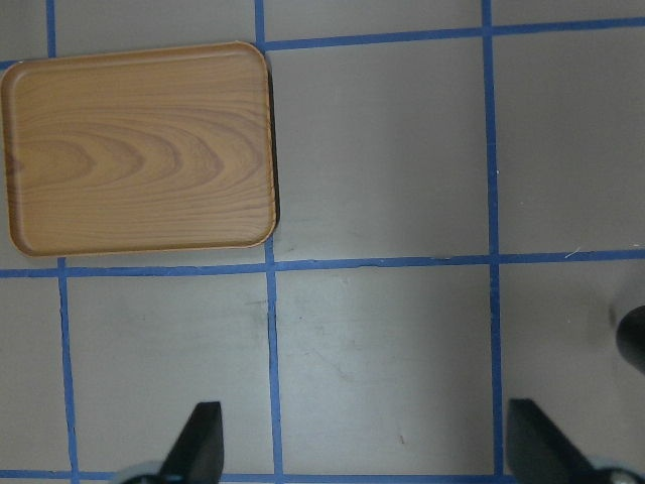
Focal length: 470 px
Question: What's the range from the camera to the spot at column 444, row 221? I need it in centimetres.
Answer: 50.3cm

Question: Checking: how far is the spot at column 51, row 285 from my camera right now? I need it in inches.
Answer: 21.3in

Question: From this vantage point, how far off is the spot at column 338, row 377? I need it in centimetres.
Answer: 51.8cm

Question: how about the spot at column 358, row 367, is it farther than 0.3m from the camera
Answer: Yes

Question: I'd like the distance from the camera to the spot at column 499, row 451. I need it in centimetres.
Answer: 50.7cm

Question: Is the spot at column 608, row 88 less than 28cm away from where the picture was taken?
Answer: No

